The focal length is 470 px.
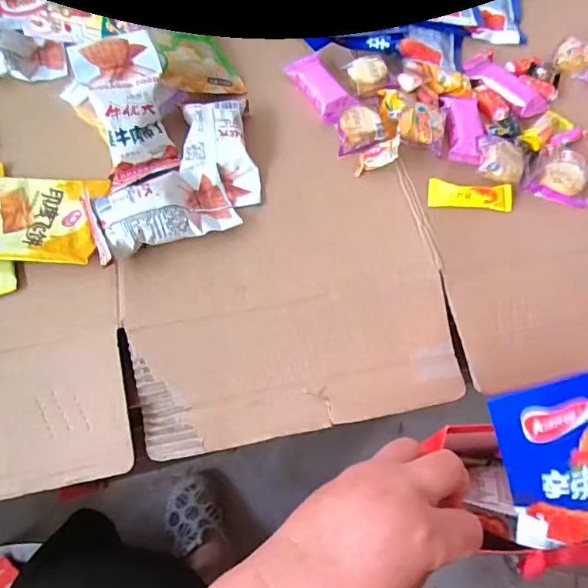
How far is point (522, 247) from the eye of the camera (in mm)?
451

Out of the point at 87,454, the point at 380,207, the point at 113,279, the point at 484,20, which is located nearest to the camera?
the point at 87,454

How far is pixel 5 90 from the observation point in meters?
0.53

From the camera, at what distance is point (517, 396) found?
0.19m

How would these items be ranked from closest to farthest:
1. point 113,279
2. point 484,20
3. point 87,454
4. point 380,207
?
point 87,454 < point 113,279 < point 380,207 < point 484,20

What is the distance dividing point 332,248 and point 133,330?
7.43 inches

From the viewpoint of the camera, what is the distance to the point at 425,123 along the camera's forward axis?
477 mm

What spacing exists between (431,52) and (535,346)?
0.36 meters

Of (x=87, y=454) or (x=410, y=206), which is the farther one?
(x=410, y=206)

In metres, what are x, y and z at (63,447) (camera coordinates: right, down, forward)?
(-0.183, 0.122, 0.375)

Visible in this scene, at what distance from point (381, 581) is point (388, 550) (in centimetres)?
1.5

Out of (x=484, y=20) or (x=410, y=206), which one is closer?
(x=410, y=206)

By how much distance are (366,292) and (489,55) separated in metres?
0.36

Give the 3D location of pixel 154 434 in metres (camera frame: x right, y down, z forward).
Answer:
(-0.115, 0.116, 0.389)

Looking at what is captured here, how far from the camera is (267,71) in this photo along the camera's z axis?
0.54 metres

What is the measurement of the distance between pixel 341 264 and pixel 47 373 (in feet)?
0.87

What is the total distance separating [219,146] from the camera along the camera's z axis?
1.499 ft

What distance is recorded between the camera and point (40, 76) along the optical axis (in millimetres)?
532

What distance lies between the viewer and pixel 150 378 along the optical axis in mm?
395

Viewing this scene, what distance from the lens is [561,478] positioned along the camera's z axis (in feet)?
0.70

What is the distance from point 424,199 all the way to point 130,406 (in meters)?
0.33

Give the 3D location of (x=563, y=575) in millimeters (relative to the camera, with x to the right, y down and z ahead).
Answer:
(415, 433, 725)
